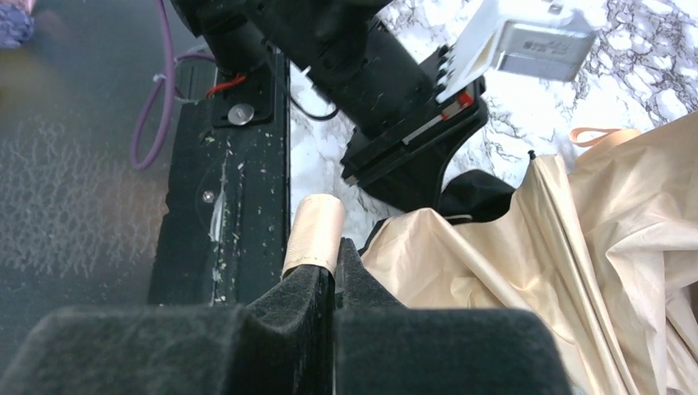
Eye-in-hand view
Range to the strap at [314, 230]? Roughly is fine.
5in
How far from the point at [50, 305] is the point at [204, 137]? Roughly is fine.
8in
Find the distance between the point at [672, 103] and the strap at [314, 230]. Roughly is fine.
15in
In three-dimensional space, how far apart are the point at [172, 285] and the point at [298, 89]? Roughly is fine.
10in
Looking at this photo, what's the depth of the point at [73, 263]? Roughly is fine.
13in
